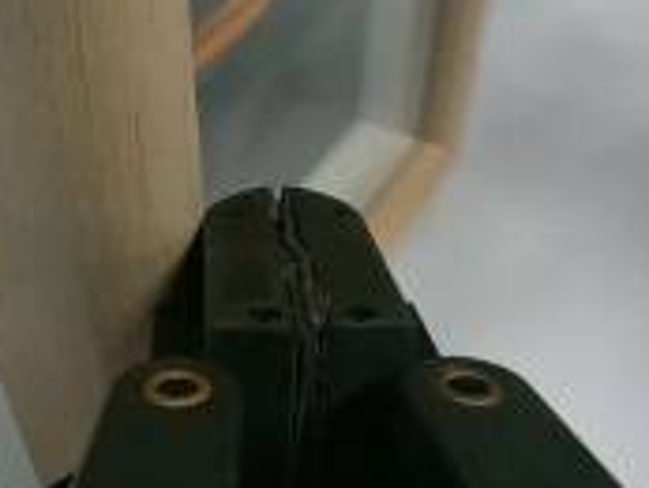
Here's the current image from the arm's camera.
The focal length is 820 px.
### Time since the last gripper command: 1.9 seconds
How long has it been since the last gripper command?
It has been 1.9 seconds since the last gripper command.

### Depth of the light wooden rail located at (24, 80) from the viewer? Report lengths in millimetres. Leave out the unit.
69

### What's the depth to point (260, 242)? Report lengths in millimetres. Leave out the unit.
95

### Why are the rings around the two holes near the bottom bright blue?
They aren't blue; they are a brassy gold colour.

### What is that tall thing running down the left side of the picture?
A pale wooden post or board

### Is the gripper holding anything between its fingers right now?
No, the fingers look closed together with nothing visible held between them.

